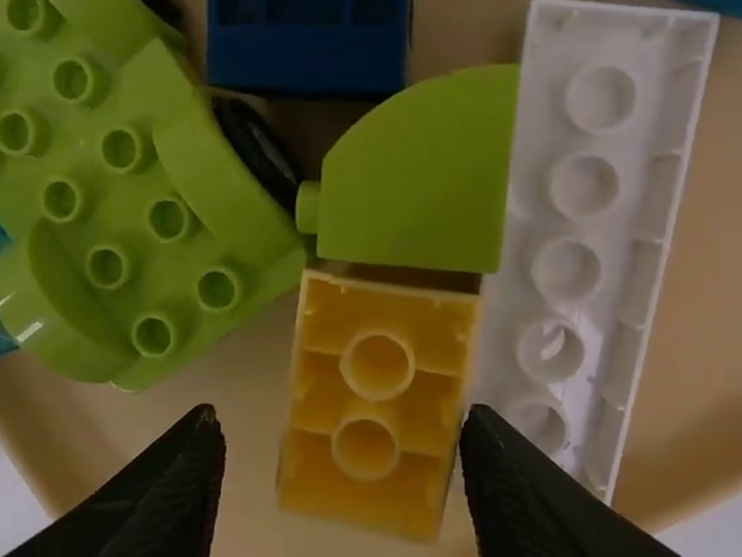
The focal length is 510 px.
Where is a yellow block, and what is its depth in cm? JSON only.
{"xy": [379, 407], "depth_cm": 8.1}
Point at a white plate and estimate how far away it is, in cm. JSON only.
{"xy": [589, 245], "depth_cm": 9.8}
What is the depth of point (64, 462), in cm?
13.3
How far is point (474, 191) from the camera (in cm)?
7.8
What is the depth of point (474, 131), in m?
0.077
